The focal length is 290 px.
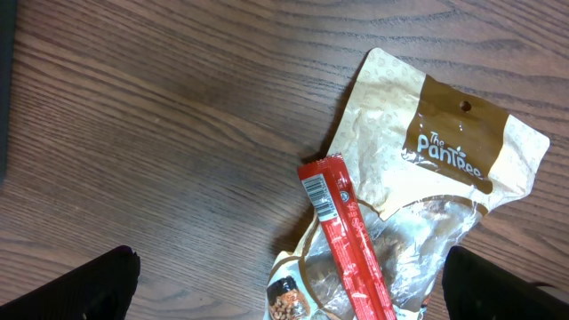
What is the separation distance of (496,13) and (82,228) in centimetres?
34.5

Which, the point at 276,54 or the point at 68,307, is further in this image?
the point at 276,54

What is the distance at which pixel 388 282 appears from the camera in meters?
0.209

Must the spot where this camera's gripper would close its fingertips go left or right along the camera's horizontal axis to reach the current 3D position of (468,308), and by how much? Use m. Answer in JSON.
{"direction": "right", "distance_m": 0.050}

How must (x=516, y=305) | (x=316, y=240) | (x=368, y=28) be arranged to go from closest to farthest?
(x=516, y=305)
(x=368, y=28)
(x=316, y=240)

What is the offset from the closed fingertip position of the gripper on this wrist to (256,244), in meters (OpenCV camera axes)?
(-0.023, 0.036, 0.144)

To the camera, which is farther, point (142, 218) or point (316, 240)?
point (142, 218)

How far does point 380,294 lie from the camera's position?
0.201 metres

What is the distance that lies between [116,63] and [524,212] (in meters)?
0.330

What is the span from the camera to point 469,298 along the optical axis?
2.97 inches

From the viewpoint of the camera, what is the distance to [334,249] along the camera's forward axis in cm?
20.5

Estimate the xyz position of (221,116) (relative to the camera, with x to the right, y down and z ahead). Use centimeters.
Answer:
(-4.6, -3.2, 20.8)

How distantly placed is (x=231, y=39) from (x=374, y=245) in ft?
0.580

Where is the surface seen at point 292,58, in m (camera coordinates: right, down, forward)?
(0.004, -0.070, 0.197)

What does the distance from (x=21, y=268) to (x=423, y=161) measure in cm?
33.7

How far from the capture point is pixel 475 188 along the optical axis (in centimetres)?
19.5

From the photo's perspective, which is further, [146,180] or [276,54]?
[146,180]

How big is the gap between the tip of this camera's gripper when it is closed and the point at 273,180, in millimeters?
129

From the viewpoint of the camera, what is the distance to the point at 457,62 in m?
0.197

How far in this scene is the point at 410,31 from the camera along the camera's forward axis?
192 mm

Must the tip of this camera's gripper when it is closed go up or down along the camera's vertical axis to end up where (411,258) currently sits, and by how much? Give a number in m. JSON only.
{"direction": "down", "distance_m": 0.036}

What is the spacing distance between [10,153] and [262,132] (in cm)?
19.3

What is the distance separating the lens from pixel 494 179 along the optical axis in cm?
20.1

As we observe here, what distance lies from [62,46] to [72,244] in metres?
0.157

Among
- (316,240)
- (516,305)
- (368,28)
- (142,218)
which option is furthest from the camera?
(142,218)

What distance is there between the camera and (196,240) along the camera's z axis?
9.38 inches

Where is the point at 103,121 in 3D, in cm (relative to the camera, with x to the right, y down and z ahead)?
(-13.3, -2.9, 21.0)
